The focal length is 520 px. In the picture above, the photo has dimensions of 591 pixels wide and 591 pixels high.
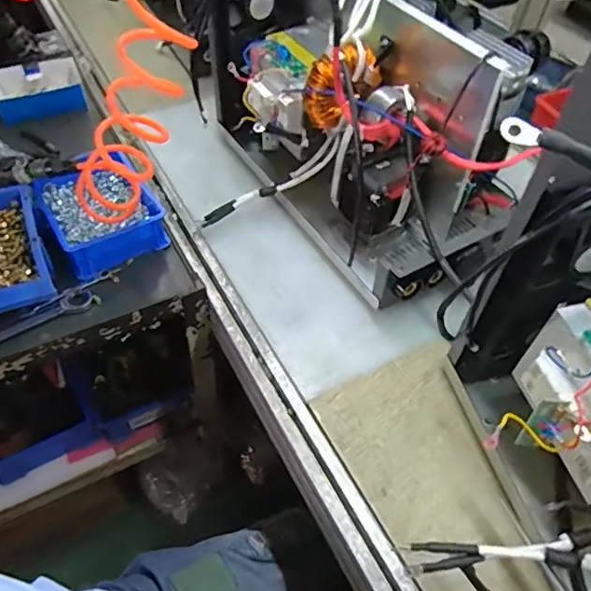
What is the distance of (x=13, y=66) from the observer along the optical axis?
1034 millimetres

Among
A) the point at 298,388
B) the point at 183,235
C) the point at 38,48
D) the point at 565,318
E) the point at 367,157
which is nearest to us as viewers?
the point at 565,318

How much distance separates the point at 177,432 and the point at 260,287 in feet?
1.379

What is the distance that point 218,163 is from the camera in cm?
102.2

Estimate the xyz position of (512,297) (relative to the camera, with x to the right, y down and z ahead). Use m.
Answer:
(0.220, 0.003, 0.538)

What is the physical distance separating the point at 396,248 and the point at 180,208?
14.16 inches

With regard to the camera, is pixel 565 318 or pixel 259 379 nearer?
pixel 565 318

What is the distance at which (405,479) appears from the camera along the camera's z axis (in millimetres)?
572

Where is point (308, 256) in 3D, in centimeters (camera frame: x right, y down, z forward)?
(1.9, -5.9, 79.9)

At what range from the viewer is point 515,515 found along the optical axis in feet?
1.845

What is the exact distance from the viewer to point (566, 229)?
0.453 meters

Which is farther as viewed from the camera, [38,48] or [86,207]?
[38,48]

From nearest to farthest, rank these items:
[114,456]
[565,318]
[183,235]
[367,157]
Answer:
[565,318], [367,157], [183,235], [114,456]

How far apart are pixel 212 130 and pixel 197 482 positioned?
81.7cm

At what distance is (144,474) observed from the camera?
1.158 m

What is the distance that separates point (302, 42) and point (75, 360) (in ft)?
2.460

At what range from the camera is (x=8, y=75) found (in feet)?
3.170

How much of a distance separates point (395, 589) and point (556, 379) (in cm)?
26.0

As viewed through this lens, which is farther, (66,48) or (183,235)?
(66,48)

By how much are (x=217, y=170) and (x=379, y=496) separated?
2.330 ft

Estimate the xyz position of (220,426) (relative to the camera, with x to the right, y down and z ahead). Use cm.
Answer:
(-17.6, 30.6, 119.1)

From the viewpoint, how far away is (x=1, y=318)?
66.0 centimetres

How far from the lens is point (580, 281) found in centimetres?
54.4
